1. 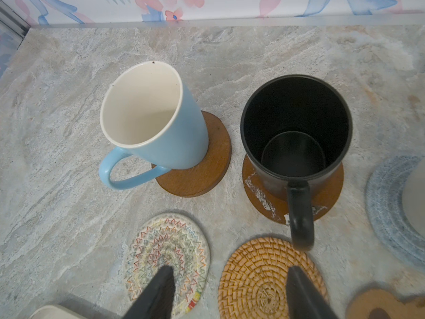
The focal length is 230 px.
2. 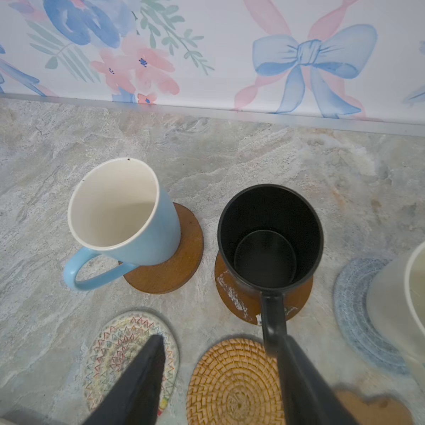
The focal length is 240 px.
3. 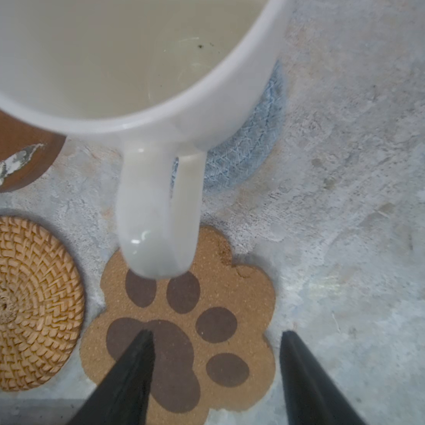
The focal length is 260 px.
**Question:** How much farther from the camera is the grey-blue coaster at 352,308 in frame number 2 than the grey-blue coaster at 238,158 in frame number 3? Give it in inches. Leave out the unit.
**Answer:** 3.8

